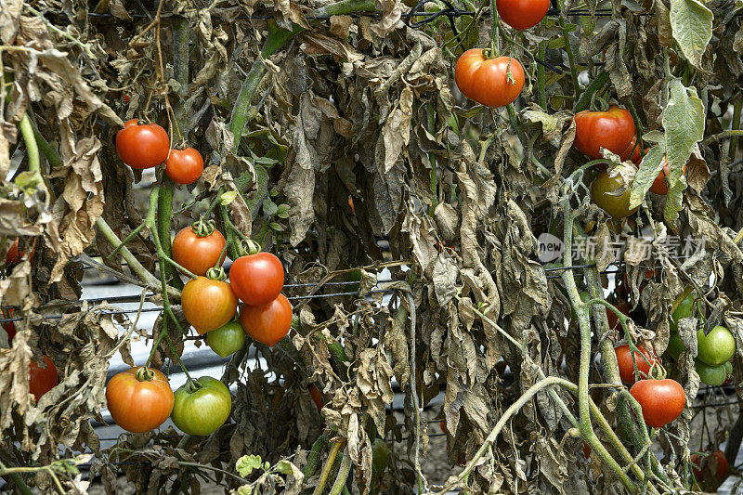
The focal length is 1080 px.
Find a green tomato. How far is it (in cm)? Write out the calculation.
Position in the image: (202, 406)
Endpoints: (175, 425), (227, 387)
Span in pixels = √((227 - 175)² + (425 - 387)²) = 64 px
Physical span ≈ 6.6 cm
Depth = focal length · physical span / span in pixels = 1080 · 6.6 / 64 = 111.4 cm
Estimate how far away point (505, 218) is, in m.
1.247
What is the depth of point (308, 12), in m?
1.127
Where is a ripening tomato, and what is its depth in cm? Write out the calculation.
Position in the image: (488, 78)
Endpoints: (454, 68), (522, 88)
Span in pixels = √((522 - 454)² + (88 - 68)²) = 71 px
Physical span ≈ 7.4 cm
Depth = focal length · physical span / span in pixels = 1080 · 7.4 / 71 = 112.6 cm
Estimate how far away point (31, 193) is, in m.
0.942
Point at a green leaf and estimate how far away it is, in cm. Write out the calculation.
Position in the image: (682, 126)
Endpoints: (674, 183), (680, 81)
Span in pixels = √((680 - 674)² + (183 - 81)²) = 102 px
Physical span ≈ 10.6 cm
Depth = focal length · physical span / span in pixels = 1080 · 10.6 / 102 = 112.2 cm
